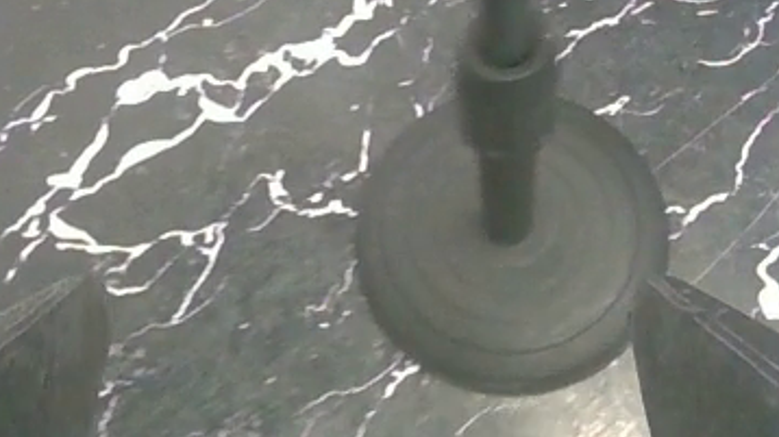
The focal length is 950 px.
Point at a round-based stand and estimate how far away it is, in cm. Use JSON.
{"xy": [505, 316], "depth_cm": 33.0}
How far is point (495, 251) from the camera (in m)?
0.34
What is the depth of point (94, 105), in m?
0.38
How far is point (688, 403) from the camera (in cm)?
12.1
